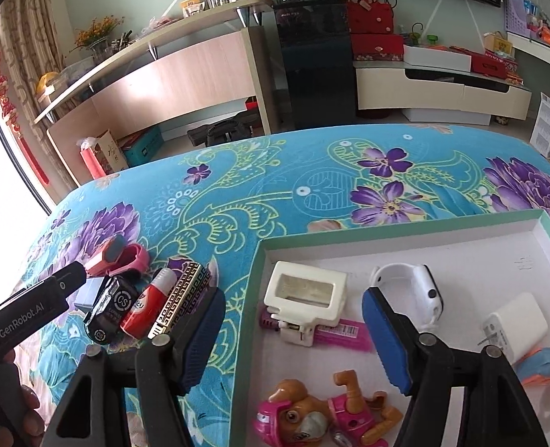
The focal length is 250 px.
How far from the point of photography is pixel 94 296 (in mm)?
187

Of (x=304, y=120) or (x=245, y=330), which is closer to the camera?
(x=245, y=330)

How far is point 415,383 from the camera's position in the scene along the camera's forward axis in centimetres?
5.3

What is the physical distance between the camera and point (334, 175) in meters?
0.267

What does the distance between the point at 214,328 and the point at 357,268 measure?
12.8 centimetres

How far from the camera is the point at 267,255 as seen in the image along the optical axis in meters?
0.198

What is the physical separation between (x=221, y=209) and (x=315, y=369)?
191 millimetres

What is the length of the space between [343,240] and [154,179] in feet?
1.038

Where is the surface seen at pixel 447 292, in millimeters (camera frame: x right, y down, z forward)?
(130, 52, 148)

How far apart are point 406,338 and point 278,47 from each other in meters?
1.456

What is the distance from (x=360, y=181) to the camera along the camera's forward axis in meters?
0.252

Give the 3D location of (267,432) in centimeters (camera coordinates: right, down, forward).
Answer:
(-0.6, 10.3, 8.9)

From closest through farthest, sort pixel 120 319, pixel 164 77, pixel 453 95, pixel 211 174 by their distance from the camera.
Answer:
1. pixel 120 319
2. pixel 211 174
3. pixel 453 95
4. pixel 164 77

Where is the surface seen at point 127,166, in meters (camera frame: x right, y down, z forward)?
(-0.945, -0.362, 1.337)

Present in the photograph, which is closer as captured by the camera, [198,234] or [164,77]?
[198,234]

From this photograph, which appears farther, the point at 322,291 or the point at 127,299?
the point at 127,299

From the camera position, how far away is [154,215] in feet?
0.957

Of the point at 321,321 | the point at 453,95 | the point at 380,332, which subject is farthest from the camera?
the point at 453,95

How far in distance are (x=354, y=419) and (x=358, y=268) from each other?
11.6 centimetres

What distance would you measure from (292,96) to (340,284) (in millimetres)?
1142

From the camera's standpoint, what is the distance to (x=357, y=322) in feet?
0.479

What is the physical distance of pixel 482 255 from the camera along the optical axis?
15.7cm

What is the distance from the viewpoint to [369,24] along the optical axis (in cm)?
91.3
